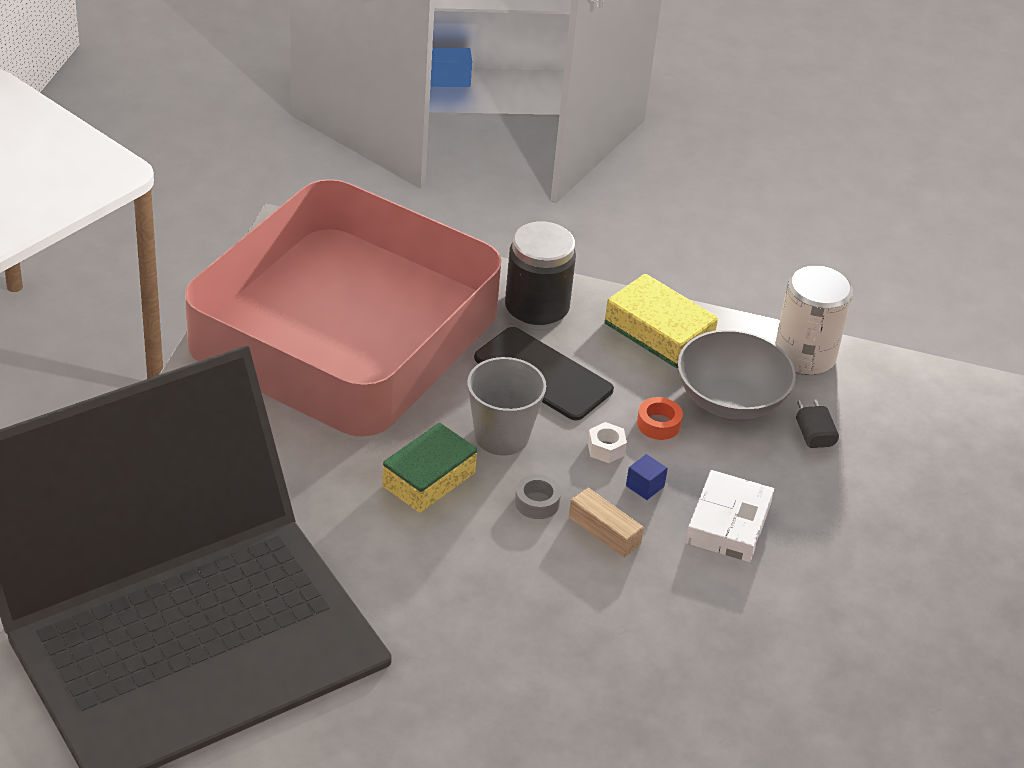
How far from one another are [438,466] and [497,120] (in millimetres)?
2045

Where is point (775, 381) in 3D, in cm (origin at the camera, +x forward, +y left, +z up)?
(223.8, -30.1, 0.3)

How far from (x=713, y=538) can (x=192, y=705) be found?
1.860ft

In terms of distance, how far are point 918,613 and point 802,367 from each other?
36.6cm

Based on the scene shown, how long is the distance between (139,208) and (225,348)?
966 mm

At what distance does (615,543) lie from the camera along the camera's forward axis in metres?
2.041

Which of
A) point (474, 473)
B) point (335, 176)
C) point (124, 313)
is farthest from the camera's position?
point (335, 176)

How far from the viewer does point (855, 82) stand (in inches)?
165.92

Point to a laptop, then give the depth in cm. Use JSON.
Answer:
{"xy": [166, 570], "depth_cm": 197.0}

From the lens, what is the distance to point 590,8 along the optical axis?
11.722 ft

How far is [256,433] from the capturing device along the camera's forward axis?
1998 mm

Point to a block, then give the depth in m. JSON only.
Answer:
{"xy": [606, 522], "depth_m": 2.040}

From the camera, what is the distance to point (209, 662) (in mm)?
1888

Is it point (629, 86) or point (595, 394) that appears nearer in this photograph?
point (595, 394)

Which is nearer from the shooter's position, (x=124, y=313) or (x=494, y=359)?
(x=494, y=359)

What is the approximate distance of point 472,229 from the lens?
3.744m

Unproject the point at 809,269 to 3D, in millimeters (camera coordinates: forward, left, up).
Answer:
(2245, -341, 131)

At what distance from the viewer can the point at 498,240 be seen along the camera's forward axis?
146.63 inches

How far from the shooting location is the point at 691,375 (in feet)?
7.342
